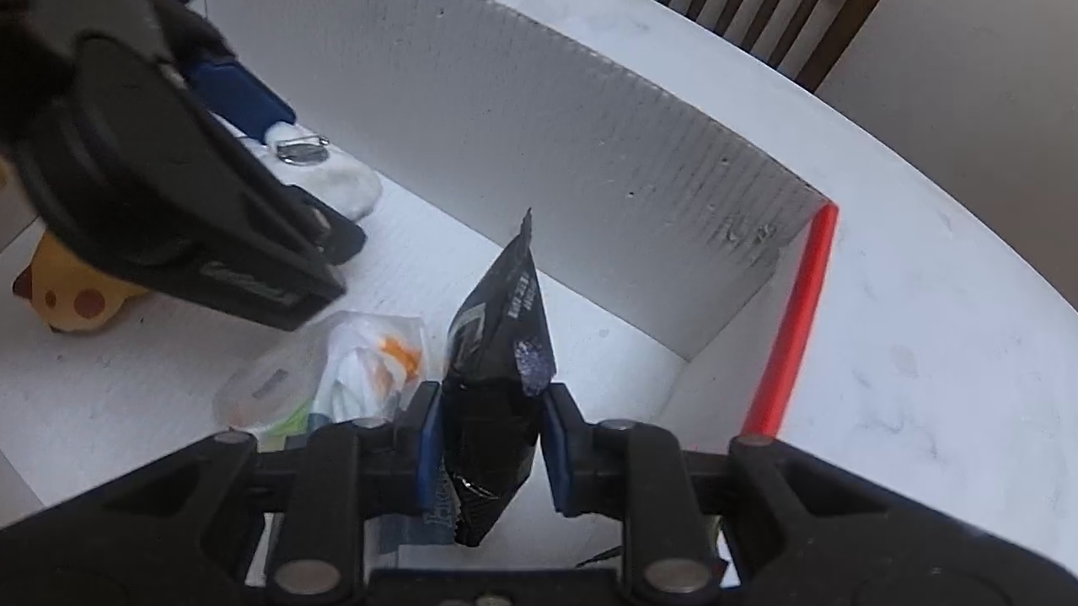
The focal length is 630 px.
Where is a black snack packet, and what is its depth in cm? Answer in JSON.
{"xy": [494, 389], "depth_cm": 12.4}
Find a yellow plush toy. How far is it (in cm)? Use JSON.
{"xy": [72, 293], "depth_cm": 18.3}
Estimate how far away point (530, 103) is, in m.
0.213
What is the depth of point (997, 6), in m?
0.706
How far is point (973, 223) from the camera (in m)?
0.359
